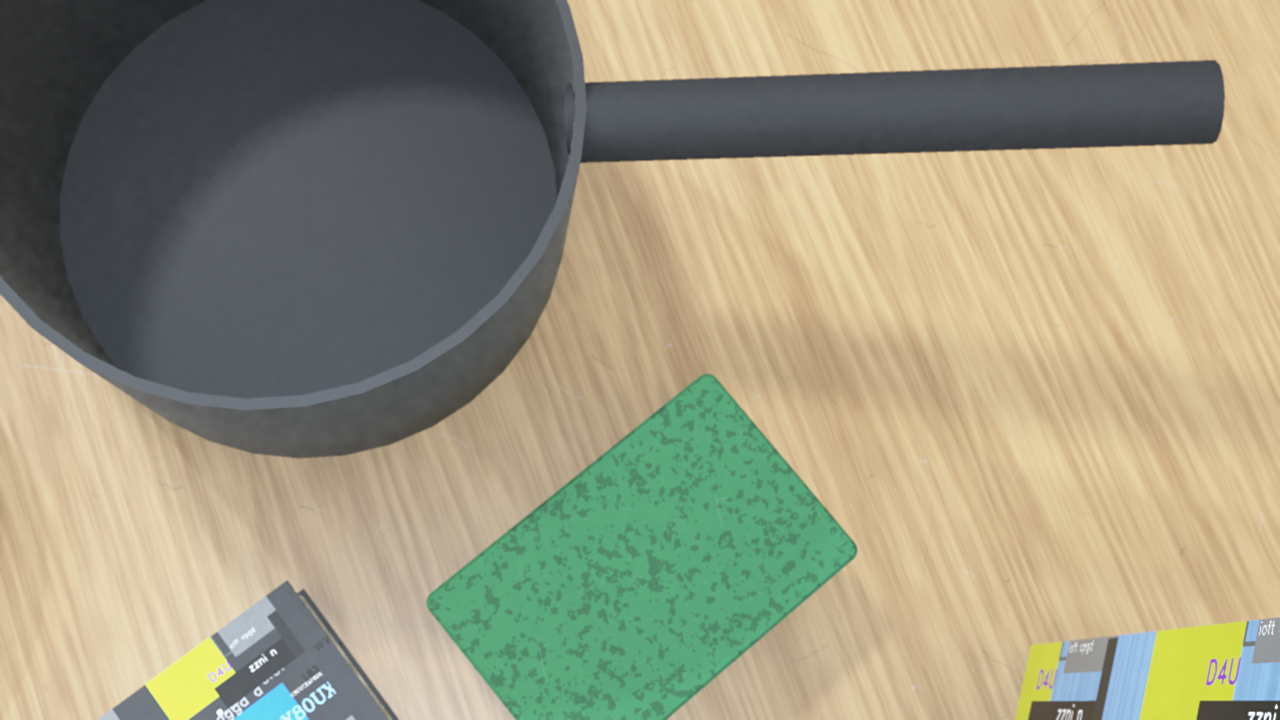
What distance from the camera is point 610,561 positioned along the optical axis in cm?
44.2

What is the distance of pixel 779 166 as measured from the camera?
0.513 metres

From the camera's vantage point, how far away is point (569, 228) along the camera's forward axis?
19.78 inches

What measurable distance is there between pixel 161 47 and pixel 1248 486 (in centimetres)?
38.5

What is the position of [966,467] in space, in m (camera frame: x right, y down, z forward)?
(0.106, 0.035, 0.495)

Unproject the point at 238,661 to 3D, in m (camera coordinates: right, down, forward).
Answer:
(-0.113, 0.085, 0.431)

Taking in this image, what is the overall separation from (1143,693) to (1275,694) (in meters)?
0.069

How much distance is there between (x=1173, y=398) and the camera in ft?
1.659

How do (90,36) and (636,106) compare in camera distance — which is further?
(90,36)

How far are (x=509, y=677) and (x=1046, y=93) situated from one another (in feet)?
0.712

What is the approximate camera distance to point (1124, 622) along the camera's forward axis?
488 mm

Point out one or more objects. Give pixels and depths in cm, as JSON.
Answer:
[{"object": "sponge", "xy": [645, 569], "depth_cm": 44.2}]

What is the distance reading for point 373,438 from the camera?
1.517ft

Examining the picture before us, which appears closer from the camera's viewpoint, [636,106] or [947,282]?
[636,106]

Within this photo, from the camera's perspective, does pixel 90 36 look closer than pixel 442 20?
Yes

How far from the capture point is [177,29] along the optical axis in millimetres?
503

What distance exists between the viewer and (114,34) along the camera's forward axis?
0.485 m

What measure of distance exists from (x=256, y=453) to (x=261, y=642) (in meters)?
0.069
